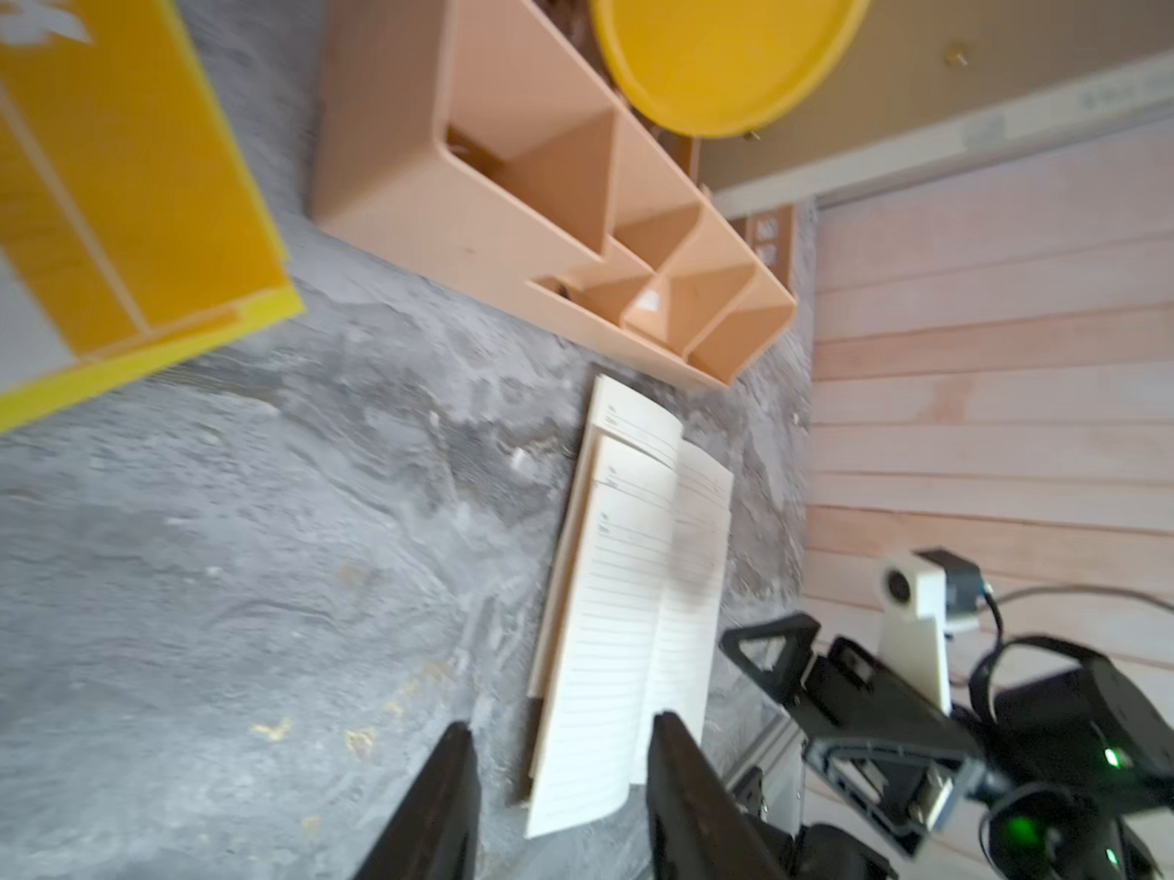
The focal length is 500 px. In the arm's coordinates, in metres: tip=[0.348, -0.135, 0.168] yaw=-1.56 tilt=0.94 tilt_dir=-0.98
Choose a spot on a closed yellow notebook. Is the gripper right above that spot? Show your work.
Closed yellow notebook: at (82, 192)
Going straight down, the gripper lands at: (269, 590)
Gap right in the picture ≈ -0.056 m
Gap up in the picture ≈ 0.115 m
Picture right, in the arm's axes = (cos(yaw), sin(yaw)) = (cos(-1.56), sin(-1.56)) = (0.011, -1.000)
Picture up, in the arm's axes = (-sin(yaw), cos(yaw)) = (1.000, 0.011)
Move = gap right × picture right + gap up × picture up = -0.056 × (0.011, -1.000) + 0.115 × (1.000, 0.011) = (0.114, 0.057) m
Goal = tip + move = (0.348, -0.135) + (0.114, 0.057) = (0.462, -0.078) m
Distance to move = √(0.114² + 0.057²) = 0.127 m
Lined up (within 0.02 m)? 0.127 ≥ 0.02, so no
